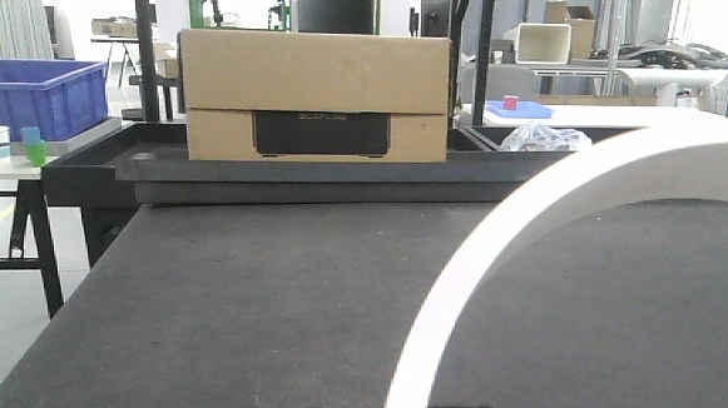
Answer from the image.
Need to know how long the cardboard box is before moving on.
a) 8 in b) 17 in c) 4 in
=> b) 17 in
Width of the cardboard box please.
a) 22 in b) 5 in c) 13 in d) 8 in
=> d) 8 in
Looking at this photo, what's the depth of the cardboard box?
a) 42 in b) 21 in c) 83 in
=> a) 42 in
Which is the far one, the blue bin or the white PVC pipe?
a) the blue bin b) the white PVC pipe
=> a) the blue bin
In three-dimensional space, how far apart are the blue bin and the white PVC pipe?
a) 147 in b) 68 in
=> b) 68 in
